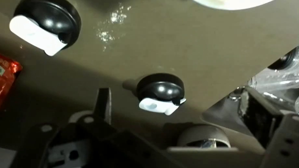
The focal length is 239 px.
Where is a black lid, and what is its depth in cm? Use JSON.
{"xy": [160, 83], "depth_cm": 44.0}
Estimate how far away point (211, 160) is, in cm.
9.2
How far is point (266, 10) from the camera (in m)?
0.348
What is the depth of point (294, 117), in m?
0.119
